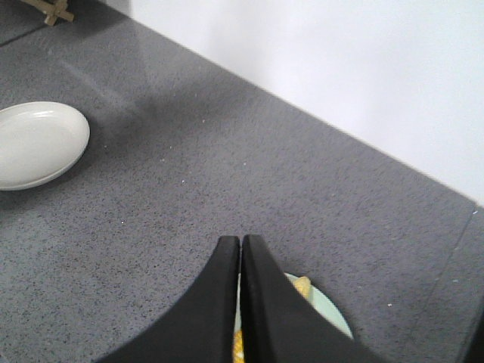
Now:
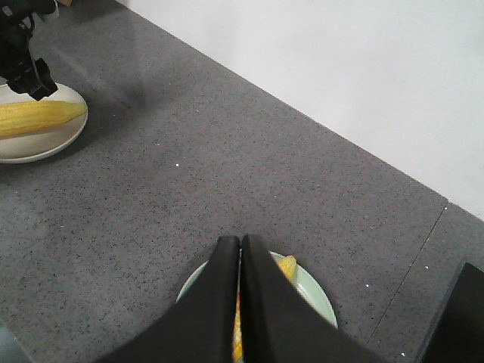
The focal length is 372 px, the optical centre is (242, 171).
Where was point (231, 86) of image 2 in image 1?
[237, 92]
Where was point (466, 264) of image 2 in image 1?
out of view
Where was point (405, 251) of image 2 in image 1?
[431, 264]
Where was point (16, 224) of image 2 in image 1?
[19, 254]
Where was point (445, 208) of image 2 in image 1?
[474, 212]
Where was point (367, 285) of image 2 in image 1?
[389, 304]
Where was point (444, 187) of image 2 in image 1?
[472, 189]
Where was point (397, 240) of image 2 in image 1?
[422, 252]
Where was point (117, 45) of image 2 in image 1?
[120, 58]
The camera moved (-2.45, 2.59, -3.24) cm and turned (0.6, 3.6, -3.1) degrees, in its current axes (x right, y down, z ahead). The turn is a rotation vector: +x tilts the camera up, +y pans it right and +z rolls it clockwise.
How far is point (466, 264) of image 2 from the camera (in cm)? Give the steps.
Match in image 1: out of view, so can't triangulate
Estimated depth ~ 56.7 cm
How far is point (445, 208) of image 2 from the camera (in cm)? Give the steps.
Match in image 1: (474, 212)
Lens distortion: small
With the camera's turn undone = (474, 212) rotated by (-0.6, -3.6, 3.1) degrees = (440, 226)
Disparity in y = 226 - 208 = 18 px
Pixels from centre = 226 - 171 = 55 px
Depth = (focal length * move down - pixels from centre * move ahead) / disparity = (372 * 2.59 - 55 * (-3.24)) / 18 = (963.48 - (-178.2)) / 18 = 1141.68 / 18 = 63.4 cm
